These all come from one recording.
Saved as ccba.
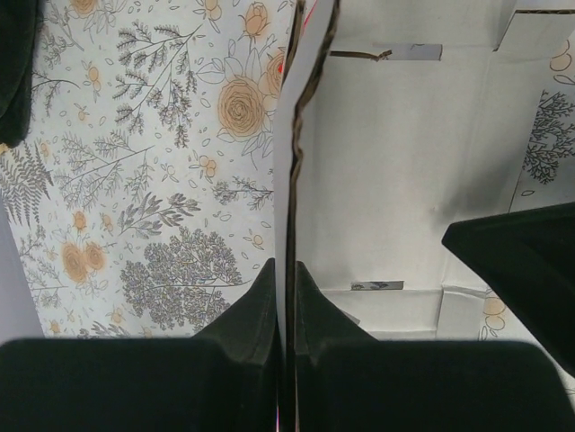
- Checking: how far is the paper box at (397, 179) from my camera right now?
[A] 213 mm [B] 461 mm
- A
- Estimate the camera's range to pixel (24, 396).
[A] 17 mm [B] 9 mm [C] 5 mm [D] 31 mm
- D
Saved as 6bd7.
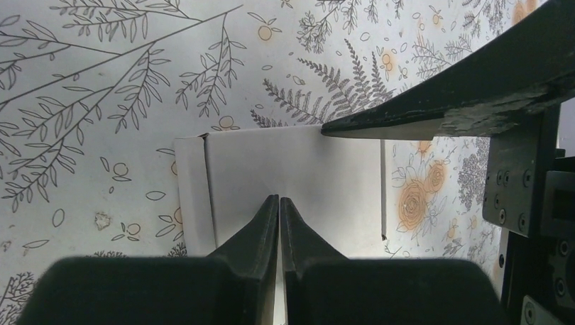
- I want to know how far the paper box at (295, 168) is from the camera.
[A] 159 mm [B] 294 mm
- A
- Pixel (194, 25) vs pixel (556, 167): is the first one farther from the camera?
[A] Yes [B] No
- A
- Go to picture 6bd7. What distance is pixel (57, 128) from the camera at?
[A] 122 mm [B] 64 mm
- A
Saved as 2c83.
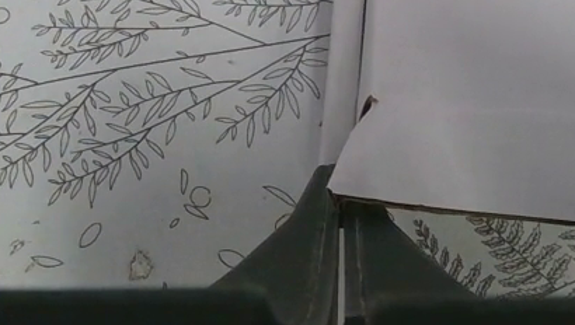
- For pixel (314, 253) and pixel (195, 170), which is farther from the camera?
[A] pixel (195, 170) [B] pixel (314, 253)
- A
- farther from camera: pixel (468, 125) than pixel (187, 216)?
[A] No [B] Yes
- A
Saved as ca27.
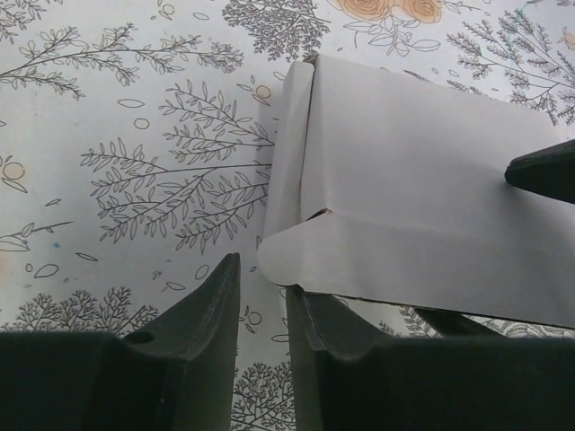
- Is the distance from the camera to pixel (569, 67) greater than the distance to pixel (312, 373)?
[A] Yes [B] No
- A
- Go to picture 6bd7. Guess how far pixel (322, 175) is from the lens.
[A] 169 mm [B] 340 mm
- A
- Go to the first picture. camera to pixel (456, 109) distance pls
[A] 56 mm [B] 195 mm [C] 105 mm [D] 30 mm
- B
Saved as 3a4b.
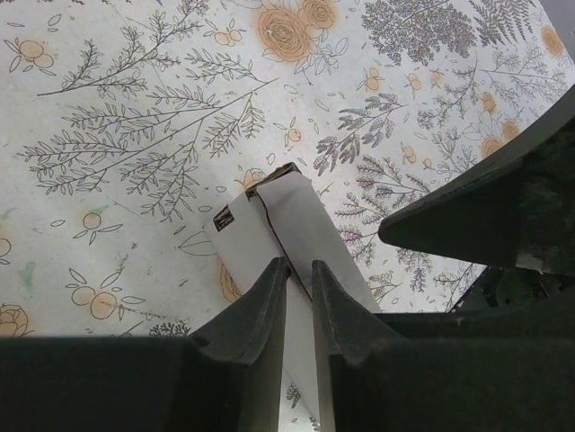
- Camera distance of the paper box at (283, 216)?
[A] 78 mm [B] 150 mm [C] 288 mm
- B
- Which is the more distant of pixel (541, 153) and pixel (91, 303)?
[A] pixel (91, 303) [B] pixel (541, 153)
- A
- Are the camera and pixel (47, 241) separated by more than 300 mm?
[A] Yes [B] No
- B
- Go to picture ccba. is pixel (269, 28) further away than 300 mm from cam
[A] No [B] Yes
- A
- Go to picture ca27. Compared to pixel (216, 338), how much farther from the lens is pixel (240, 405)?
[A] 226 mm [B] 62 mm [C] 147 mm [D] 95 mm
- B
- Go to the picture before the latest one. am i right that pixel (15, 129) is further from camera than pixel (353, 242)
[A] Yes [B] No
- A
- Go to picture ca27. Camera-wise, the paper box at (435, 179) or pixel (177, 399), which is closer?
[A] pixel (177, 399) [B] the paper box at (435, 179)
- A
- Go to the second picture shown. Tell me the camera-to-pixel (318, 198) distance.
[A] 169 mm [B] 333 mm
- A
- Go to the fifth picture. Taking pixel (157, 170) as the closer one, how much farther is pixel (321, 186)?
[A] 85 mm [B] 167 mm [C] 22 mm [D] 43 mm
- D
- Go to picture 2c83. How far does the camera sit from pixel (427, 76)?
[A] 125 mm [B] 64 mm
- A
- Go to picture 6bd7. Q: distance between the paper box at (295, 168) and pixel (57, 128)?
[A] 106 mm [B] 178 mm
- A
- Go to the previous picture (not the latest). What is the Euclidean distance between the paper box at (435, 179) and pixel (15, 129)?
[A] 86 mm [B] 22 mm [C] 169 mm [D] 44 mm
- C
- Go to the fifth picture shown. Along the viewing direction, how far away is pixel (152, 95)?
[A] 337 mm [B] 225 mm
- B
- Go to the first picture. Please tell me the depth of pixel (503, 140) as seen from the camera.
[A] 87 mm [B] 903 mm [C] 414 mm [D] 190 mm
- D
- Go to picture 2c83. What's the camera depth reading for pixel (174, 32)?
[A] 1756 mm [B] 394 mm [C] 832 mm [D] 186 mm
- D
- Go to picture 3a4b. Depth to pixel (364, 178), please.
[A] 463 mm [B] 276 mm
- B
